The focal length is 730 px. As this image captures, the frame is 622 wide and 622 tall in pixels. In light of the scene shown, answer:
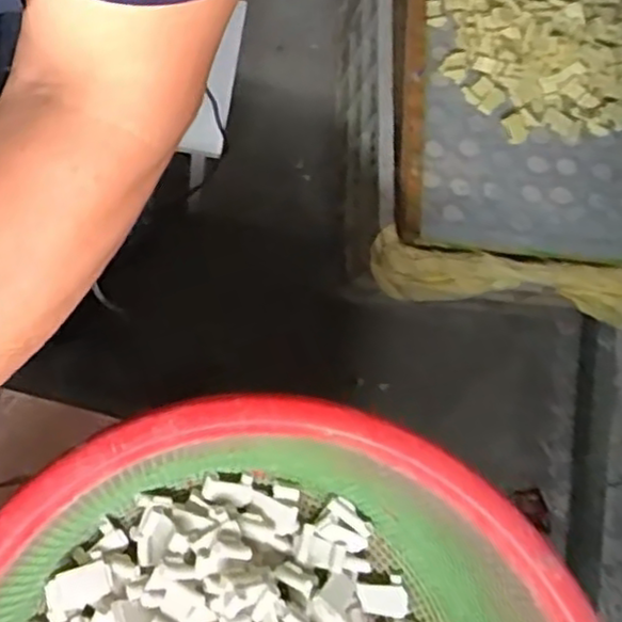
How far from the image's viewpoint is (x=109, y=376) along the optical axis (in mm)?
1453

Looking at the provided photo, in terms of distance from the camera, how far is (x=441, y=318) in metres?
1.345

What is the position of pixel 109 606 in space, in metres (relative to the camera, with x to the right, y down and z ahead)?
(-0.149, 0.212, 0.556)

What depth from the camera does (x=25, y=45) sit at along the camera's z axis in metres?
0.268

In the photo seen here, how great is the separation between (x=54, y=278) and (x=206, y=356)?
115.3cm

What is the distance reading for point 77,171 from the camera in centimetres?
26.2

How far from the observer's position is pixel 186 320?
4.684 ft

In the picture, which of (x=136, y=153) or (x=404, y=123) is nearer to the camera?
(x=136, y=153)

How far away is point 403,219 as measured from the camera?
96.2cm

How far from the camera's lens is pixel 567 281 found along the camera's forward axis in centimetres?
104.1

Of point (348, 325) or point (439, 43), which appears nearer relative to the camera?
point (439, 43)

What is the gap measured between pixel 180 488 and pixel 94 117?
0.403 metres

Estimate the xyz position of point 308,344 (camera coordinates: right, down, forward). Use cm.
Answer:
(-0.9, 5.5, 138.3)

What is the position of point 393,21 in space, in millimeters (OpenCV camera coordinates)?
(120, -418, 1042)

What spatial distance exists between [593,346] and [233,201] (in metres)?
0.652

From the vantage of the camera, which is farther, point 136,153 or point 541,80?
point 541,80

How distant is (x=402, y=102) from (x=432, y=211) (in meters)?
0.153

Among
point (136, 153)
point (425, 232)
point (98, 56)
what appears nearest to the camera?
point (98, 56)

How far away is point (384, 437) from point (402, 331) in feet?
2.862

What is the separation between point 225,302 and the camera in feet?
4.641

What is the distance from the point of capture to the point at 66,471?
17.55 inches

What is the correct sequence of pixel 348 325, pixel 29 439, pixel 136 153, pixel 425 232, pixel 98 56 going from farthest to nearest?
pixel 348 325 → pixel 425 232 → pixel 29 439 → pixel 136 153 → pixel 98 56

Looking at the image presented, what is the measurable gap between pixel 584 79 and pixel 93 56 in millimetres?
909
